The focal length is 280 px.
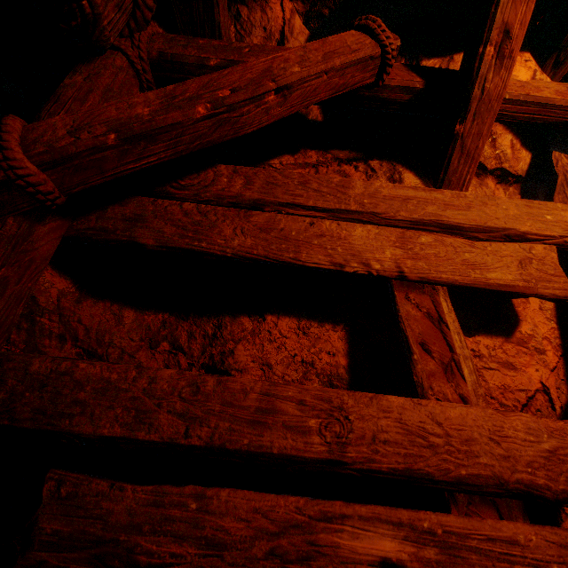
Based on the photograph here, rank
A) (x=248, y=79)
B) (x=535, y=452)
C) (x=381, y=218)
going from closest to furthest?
(x=535, y=452), (x=248, y=79), (x=381, y=218)

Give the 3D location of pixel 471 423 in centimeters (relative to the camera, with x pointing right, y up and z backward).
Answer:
(60, -45, -92)

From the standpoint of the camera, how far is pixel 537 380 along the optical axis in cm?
128

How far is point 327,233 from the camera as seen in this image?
47.9 inches

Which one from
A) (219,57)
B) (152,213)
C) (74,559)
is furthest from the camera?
(219,57)

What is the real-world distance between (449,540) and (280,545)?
18.5 inches

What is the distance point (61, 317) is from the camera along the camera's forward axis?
1276 millimetres

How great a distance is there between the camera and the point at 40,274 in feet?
3.42

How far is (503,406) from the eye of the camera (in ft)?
4.12

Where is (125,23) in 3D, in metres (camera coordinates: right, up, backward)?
(-0.75, 1.23, -1.35)

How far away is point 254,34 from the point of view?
179 cm

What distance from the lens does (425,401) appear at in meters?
0.94

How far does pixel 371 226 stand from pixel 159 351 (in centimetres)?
115

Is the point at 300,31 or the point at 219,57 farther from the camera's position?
the point at 300,31

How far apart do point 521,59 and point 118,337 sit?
2.52 metres

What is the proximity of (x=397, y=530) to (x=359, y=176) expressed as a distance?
158 centimetres

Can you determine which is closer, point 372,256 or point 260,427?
point 260,427

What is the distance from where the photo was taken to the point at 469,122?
1365mm

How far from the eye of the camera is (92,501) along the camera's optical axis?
2.57ft

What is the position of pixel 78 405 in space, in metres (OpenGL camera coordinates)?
(-0.63, -0.37, -0.87)

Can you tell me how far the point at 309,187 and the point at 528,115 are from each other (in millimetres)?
1293

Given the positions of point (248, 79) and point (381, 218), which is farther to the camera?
point (381, 218)

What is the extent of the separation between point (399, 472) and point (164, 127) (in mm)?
1357
